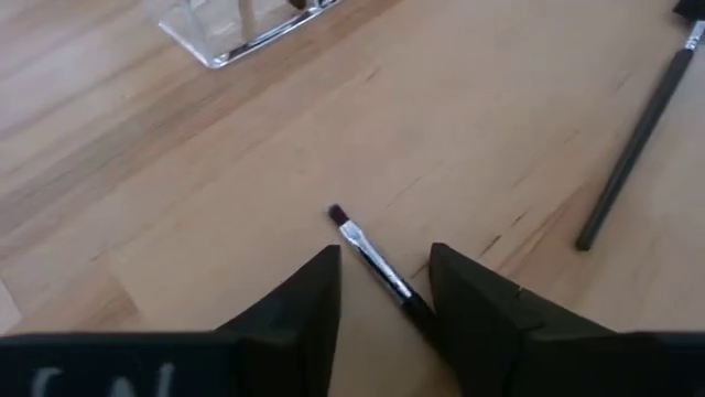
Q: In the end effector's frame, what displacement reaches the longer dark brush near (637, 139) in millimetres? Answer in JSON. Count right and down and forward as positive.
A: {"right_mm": 85, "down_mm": -34, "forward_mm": 23}
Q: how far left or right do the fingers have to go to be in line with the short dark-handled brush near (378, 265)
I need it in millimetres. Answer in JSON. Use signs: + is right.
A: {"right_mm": -3}
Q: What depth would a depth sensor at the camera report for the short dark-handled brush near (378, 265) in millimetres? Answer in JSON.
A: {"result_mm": 104}
